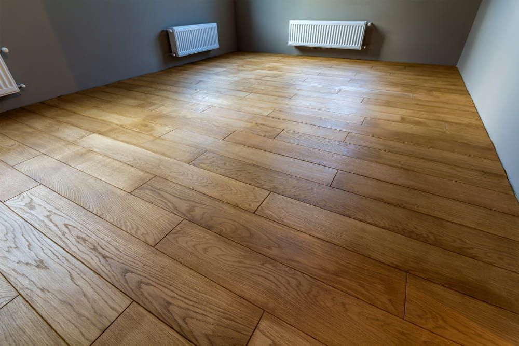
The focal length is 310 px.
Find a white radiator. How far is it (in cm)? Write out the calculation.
Location: (327, 33)
Edge pixels: (288, 33), (363, 35)
Span in the image = sqrt((363 - 288)**2 + (35 - 33)**2) = 75 px
Physical span ~ 98.0 cm
Depth = focal length * physical span / span in the image = 310 * 98.0 / 75 = 405.1 cm
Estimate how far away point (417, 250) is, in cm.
155.9
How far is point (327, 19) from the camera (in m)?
4.042
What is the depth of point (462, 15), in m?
3.417
